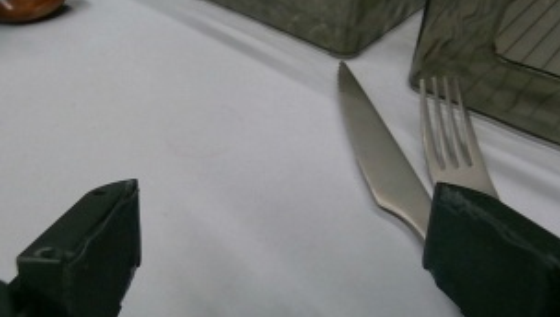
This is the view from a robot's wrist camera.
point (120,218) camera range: 7.7 centimetres
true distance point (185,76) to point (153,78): 1.9 centimetres
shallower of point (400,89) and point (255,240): Point (255,240)
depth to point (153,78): 23.3 centimetres
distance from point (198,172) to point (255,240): 4.5 centimetres
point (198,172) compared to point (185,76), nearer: Point (198,172)
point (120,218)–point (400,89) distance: 17.5 centimetres
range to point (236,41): 25.8 centimetres
